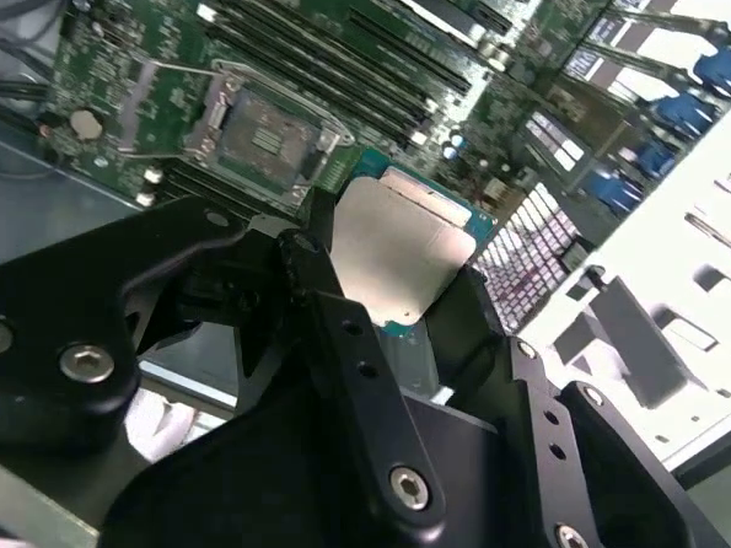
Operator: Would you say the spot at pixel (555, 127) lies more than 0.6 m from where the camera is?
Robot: no
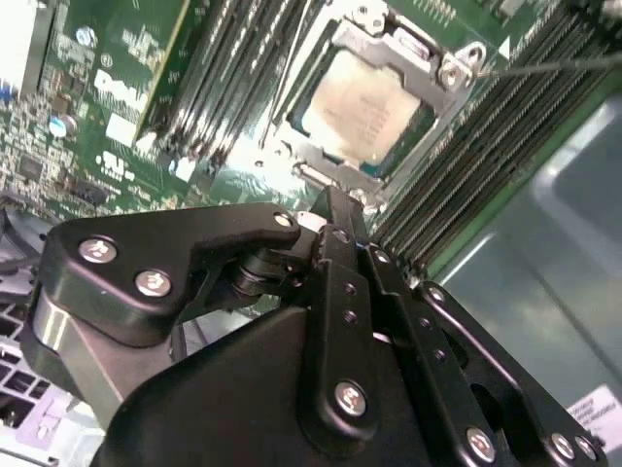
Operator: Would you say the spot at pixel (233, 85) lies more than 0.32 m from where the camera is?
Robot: no
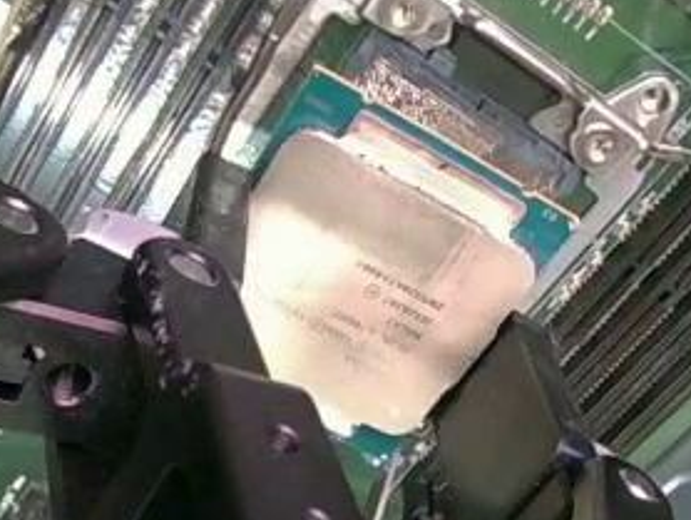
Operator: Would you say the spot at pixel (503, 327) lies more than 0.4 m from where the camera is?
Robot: no
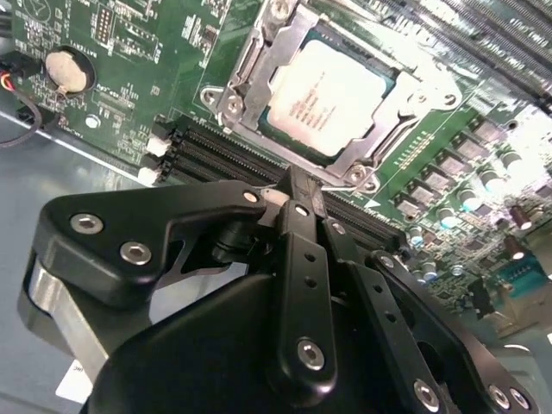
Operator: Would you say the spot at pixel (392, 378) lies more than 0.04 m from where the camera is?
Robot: yes
